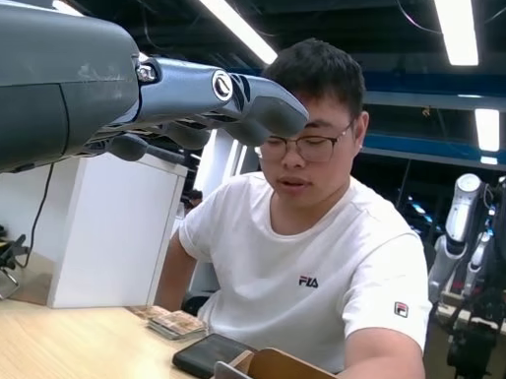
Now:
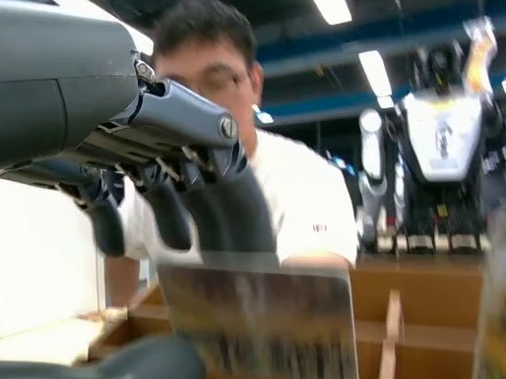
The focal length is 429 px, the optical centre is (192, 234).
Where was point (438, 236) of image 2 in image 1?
out of view
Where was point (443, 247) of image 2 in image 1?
out of view
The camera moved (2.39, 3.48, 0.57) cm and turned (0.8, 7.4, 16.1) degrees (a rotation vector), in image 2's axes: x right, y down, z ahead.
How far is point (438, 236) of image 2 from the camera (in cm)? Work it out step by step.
Same point in image 1: out of view, so can't triangulate
Estimated depth ≈ 186.4 cm
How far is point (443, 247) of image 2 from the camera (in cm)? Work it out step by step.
Same point in image 1: out of view, so can't triangulate
Estimated depth ≈ 186.7 cm
